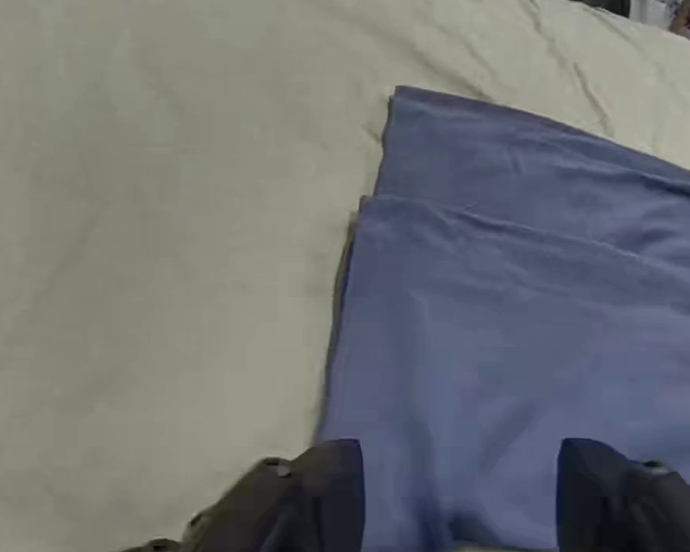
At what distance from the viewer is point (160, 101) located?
12.77 inches

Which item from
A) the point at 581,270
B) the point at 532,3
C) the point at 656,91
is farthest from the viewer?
the point at 532,3

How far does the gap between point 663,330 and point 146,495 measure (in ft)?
0.91

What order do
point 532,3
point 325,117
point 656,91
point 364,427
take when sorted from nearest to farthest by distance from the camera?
point 364,427, point 325,117, point 656,91, point 532,3

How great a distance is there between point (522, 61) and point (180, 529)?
1.714 ft

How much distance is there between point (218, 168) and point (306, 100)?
99 mm

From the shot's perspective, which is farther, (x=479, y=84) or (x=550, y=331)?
(x=479, y=84)

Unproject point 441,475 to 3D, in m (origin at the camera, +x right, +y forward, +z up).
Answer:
(0.037, 0.172, -0.084)

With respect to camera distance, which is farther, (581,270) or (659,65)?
(659,65)

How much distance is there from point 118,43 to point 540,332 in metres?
0.47

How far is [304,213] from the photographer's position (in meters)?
0.26

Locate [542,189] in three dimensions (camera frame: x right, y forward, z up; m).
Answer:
(0.135, 0.282, 0.060)

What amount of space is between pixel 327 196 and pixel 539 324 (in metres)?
0.15

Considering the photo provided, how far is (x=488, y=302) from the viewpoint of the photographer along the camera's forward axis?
22.6 cm

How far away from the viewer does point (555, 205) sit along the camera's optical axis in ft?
0.90

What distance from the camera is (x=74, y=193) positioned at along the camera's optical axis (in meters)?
0.26

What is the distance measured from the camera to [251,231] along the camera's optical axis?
250 millimetres

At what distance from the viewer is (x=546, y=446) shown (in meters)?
0.18

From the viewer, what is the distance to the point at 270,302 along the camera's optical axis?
0.23 m

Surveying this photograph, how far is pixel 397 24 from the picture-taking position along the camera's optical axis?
469mm

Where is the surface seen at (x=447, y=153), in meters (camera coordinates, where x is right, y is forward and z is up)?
(0.070, 0.296, 0.086)

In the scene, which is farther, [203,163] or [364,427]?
[203,163]

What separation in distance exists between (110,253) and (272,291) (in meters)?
0.10
